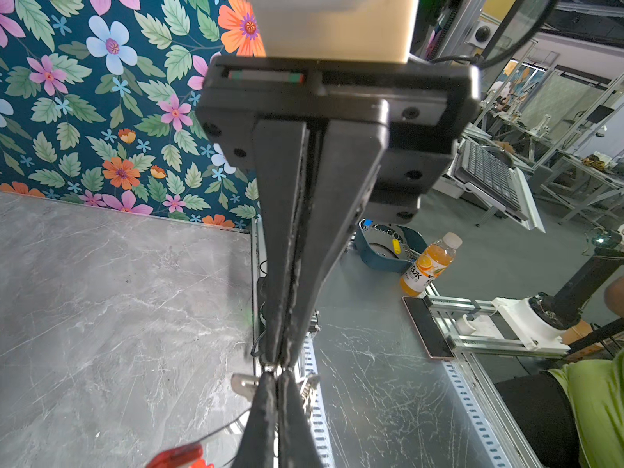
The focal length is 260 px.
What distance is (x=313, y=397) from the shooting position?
0.491 meters

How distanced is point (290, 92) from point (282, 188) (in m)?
0.033

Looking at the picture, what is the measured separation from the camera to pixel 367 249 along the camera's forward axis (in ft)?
2.710

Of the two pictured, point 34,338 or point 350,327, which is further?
point 350,327

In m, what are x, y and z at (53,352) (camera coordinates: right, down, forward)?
(-0.419, 0.180, 0.369)

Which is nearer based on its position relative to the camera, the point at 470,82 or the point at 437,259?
the point at 470,82

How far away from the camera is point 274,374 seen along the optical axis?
0.088m

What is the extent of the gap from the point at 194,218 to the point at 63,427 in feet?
1.718

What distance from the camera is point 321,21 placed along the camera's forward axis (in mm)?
81

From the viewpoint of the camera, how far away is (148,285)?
1.682ft

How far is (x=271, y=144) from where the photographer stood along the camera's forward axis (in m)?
0.092

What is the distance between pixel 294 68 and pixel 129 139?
659 mm

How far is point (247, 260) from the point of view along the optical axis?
2.185 feet

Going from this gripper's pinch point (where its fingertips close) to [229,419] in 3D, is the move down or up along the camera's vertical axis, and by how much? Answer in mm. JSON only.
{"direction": "down", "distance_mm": 234}

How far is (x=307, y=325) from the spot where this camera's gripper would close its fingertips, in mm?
25

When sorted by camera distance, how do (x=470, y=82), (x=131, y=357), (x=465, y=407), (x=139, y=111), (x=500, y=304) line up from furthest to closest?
(x=500, y=304), (x=465, y=407), (x=139, y=111), (x=131, y=357), (x=470, y=82)

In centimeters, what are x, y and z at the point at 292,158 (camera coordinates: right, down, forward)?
(-0.8, -2.4, 9.0)

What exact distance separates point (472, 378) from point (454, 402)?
0.108m

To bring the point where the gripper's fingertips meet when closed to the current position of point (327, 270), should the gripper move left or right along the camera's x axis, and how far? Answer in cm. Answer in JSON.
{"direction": "right", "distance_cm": 1.8}

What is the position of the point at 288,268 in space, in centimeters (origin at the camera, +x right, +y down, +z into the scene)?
(-0.9, 1.1, 8.9)

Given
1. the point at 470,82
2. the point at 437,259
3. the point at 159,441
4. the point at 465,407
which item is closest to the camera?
the point at 470,82

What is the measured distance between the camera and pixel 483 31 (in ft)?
1.870

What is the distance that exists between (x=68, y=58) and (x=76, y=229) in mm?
328

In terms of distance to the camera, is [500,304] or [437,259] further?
[500,304]

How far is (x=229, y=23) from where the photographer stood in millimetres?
487

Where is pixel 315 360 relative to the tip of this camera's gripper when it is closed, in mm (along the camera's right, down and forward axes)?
(16, 195, 452)

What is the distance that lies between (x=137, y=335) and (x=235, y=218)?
0.415m
